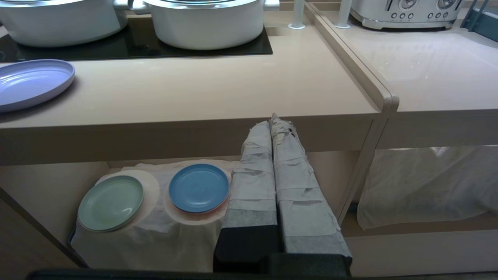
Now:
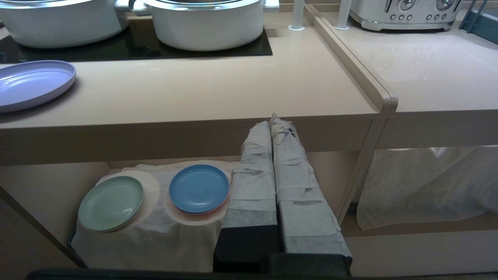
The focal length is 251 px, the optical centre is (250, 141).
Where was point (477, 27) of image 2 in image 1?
[479, 25]
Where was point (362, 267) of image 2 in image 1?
[362, 267]
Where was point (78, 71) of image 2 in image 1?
[76, 70]
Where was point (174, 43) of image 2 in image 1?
[174, 42]
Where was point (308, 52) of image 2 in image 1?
[309, 51]
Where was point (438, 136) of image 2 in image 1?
[439, 136]
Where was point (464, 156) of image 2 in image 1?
[465, 156]
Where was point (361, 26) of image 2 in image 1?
[362, 25]
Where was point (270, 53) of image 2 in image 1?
[271, 52]
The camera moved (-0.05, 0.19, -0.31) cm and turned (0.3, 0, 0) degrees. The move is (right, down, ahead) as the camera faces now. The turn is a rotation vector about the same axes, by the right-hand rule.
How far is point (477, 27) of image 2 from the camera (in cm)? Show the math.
Match in image 1: (479, 25)
Lens distortion: small
Without the rotation = (479, 25) rotated by (-0.3, 0, 0) degrees = (478, 27)
Disparity in x = 478 − 477 = 1 px, too small to triangulate
Depth by eye ≈ 74.1 cm
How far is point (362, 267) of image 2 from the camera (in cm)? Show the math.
Match in image 1: (362, 267)
Lens distortion: small
Without the rotation = (362, 267) rotated by (-0.3, 0, 0) degrees = (362, 269)
Disparity in y = 269 − 267 = 2 px, too small to triangulate
Depth by eye ≈ 92.7 cm
